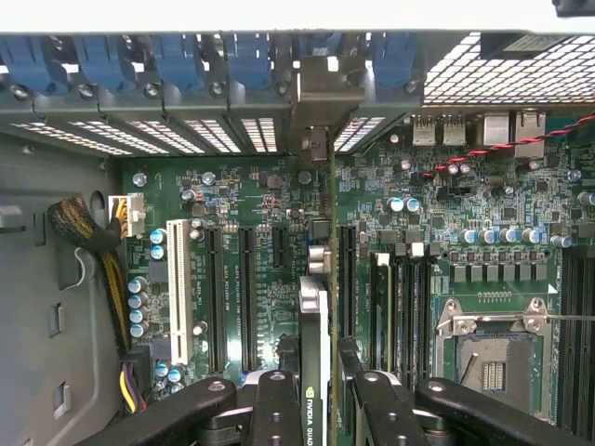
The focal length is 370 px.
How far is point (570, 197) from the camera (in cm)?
23.1
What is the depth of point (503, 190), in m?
0.227
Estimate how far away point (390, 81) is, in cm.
11.0
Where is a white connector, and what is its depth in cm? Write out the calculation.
Pixel: (178, 228)
Edge pixels: (177, 219), (182, 363)
Span in pixels = √((182 − 177)² + (363 − 219)²) = 144 px
True span ≈ 8.5 cm
Distance from the camera = focal length × true span / span in pixels = 370 × 8.5 / 144 = 21.8 cm
